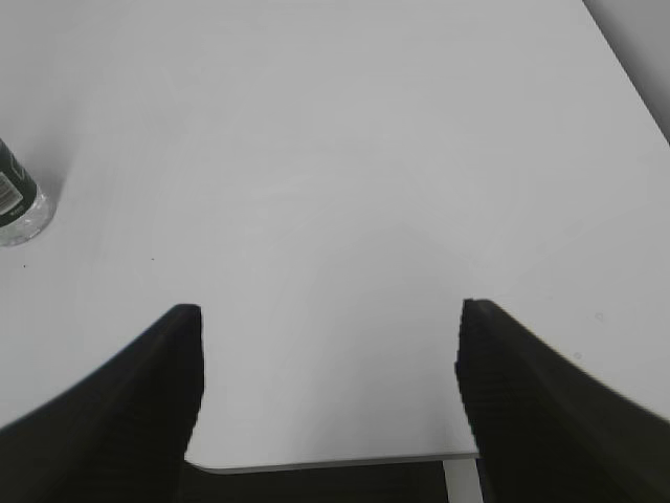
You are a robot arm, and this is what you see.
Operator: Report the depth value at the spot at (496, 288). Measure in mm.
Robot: 393 mm.
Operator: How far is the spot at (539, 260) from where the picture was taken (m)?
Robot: 0.41 m.
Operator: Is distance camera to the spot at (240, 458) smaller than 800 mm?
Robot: Yes.
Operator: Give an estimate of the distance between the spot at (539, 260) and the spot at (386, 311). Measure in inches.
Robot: 5 in.
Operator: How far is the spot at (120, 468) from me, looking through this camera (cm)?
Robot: 8 cm.
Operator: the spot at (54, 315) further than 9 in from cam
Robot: Yes.
